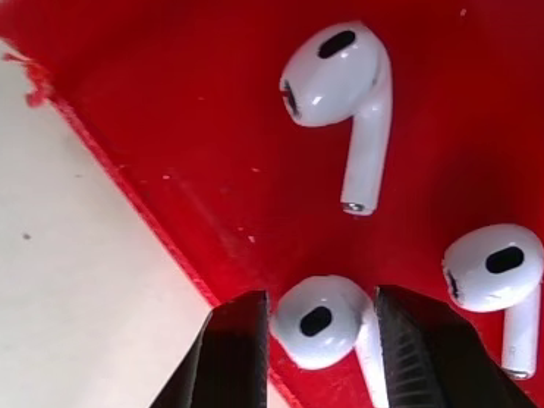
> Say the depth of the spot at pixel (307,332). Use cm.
10.4 centimeters
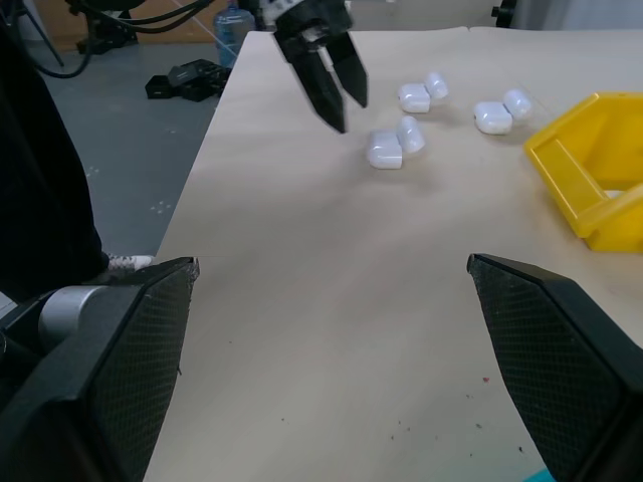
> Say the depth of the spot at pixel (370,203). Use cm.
33.3 centimeters
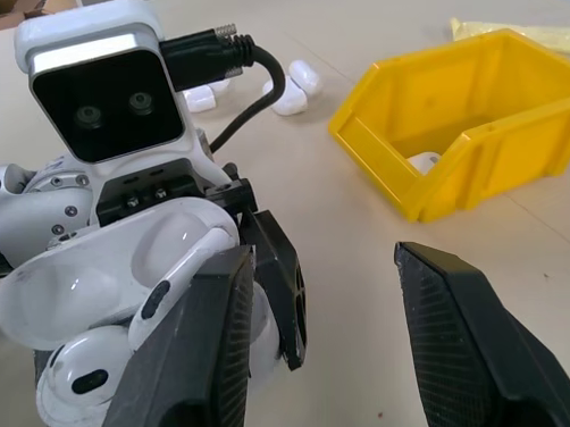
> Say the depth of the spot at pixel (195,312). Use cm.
6.9 centimeters
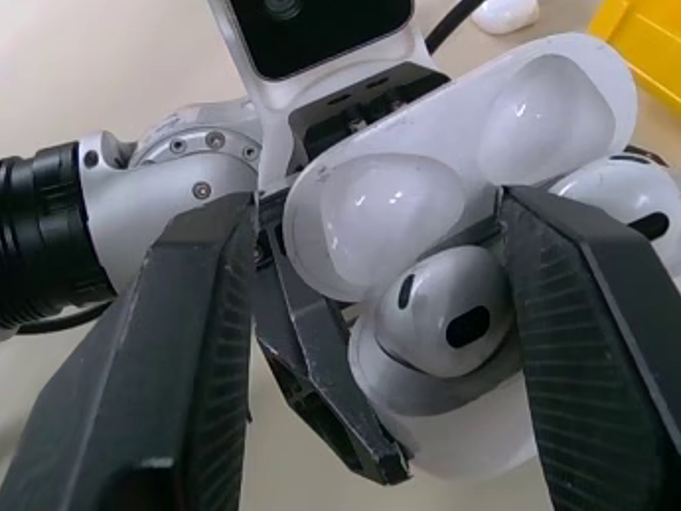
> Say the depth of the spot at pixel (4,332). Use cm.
26.2 centimeters
